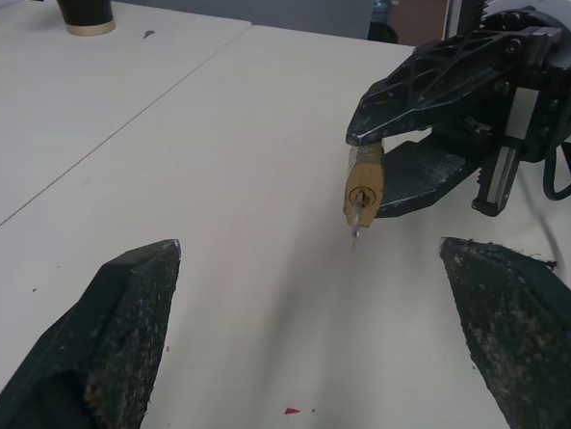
distance from camera to the key located at (356, 220) (inches): 4
the surface at (262, 335) distance from lens (inches): 8
front-most of the surface at (393, 78), the surface at (45, 192): surface at (393, 78)
extra camera distance the surface at (43, 291) compared to the surface at (357, 392) (inches): 1
